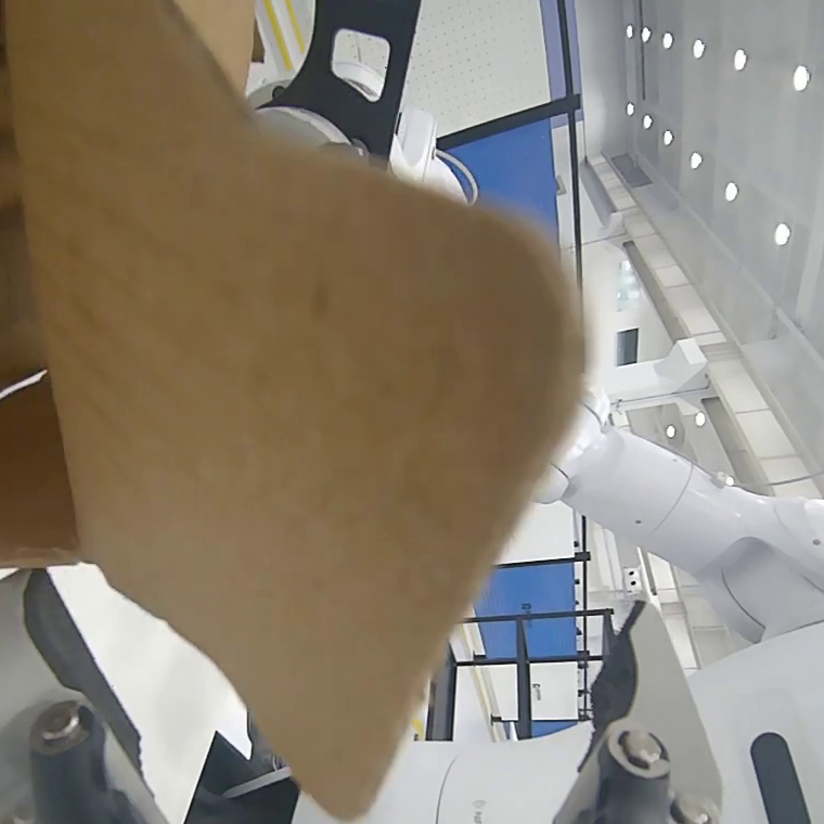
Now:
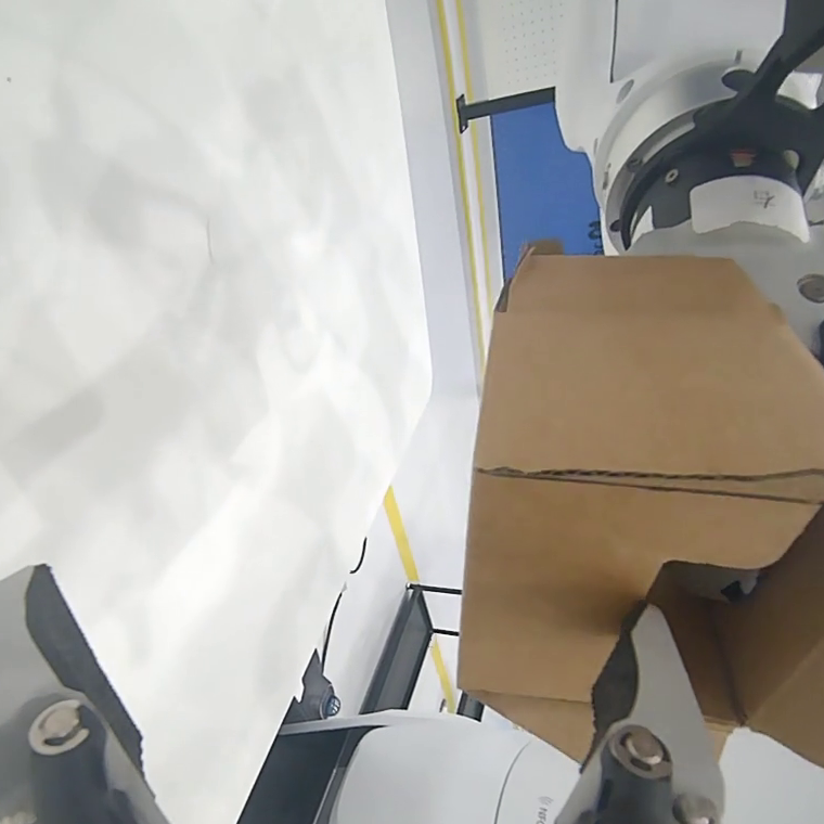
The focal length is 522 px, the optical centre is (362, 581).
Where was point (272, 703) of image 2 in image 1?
[185, 752]
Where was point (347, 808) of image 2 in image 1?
out of view
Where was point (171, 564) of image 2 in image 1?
hidden
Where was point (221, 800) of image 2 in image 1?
out of view
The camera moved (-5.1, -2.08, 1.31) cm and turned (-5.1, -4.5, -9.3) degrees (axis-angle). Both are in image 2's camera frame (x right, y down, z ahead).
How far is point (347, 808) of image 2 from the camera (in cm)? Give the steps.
Match in image 1: out of view, so can't triangulate
Depth by eye ≈ 55.5 cm
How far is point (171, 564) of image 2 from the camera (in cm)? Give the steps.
Match in image 1: hidden, so can't triangulate
Depth by eye ≈ 28.5 cm
